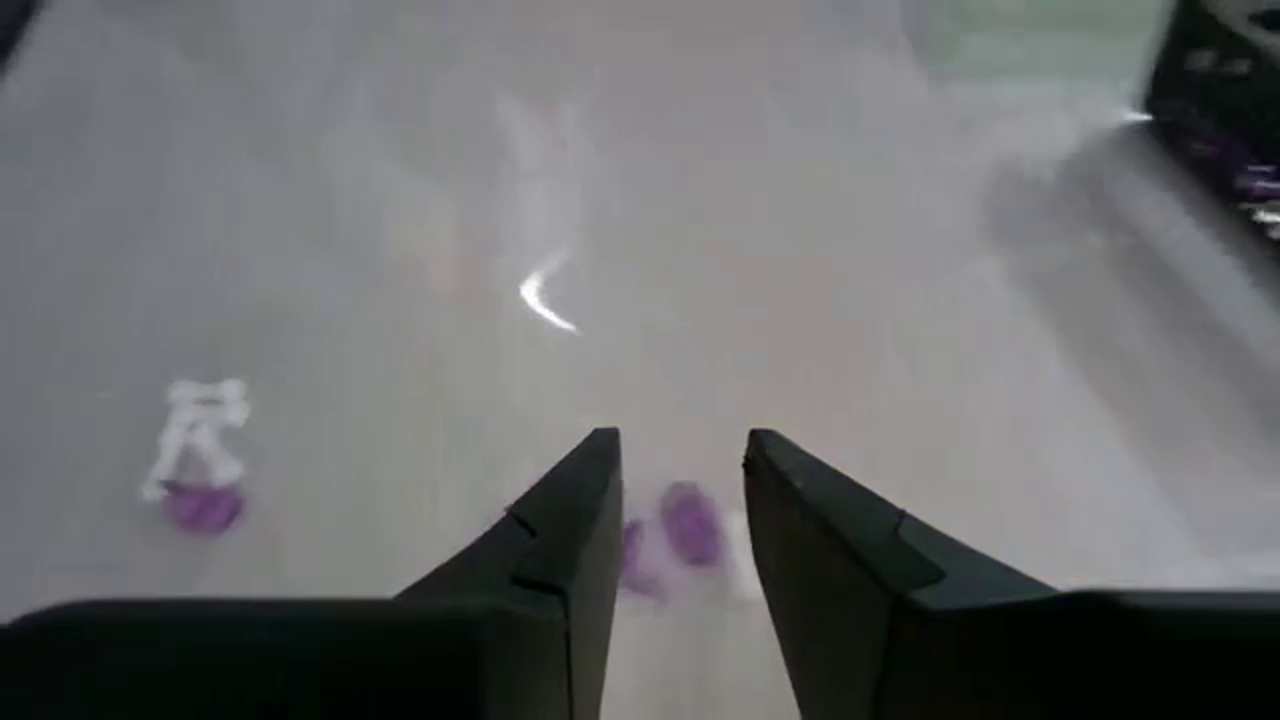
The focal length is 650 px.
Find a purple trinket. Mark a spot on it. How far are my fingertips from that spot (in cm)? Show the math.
Where the fingertips would meet: at (699, 464), depth ≈ 10.9 cm
Purple trinket: at (681, 525), depth ≈ 18.6 cm
Forward = object depth − fingertip depth = 18.6 − 10.9 = 7.7 cm
Right of the fingertips ≈ 0.2 cm
Down from the fingertips ≈ 3.0 cm
Distance = √(forward² + right² + down²) = √(7.7² + 0.2² + 3.0²) = 8.3 cm
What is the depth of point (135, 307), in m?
0.240
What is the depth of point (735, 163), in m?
0.262
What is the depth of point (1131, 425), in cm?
19.3
